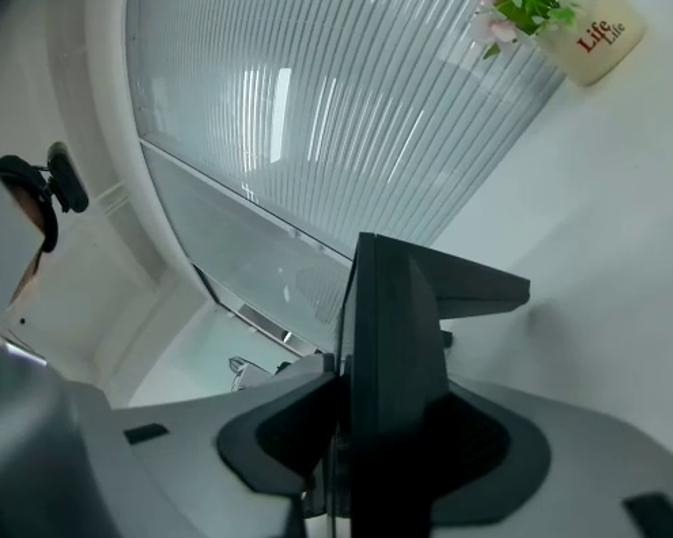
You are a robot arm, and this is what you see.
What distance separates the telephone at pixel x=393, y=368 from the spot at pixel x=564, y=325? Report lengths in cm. Roughly 9.9 centimeters
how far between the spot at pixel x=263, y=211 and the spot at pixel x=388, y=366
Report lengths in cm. Roughly 71.0 centimeters
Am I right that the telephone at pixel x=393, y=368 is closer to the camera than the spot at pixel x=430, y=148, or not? Yes
